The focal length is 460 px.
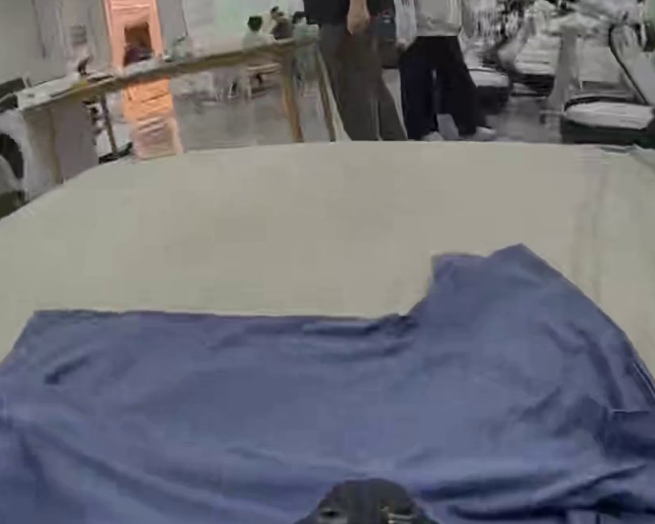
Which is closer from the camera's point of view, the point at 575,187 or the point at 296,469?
the point at 296,469

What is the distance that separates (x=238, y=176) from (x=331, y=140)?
1693 millimetres

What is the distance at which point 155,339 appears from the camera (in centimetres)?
44.1

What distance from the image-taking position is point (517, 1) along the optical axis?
3.127 meters

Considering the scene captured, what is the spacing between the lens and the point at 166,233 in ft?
2.407

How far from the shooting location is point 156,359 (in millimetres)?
409

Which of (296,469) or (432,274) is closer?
(296,469)

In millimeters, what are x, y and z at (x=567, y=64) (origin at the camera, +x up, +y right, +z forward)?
(1919, 2226, 3664)

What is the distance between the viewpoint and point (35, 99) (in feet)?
7.454

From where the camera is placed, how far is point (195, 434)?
318 mm

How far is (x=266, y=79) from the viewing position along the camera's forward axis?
6.587m

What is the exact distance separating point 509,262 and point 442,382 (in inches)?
7.38

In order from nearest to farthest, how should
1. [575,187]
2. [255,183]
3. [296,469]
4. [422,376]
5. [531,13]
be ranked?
1. [296,469]
2. [422,376]
3. [575,187]
4. [255,183]
5. [531,13]

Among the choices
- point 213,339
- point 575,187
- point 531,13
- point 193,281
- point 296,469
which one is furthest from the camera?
point 531,13

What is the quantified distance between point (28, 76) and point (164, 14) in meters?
2.537

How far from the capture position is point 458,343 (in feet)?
1.195

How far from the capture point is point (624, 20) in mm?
1740

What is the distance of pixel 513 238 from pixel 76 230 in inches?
31.84

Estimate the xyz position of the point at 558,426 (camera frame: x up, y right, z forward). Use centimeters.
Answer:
(-11.0, 15.4, 26.5)

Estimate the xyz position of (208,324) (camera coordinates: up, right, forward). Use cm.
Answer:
(-6.2, -12.1, 44.9)

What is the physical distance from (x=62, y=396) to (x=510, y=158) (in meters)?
0.874

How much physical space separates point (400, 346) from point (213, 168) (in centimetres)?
84.2
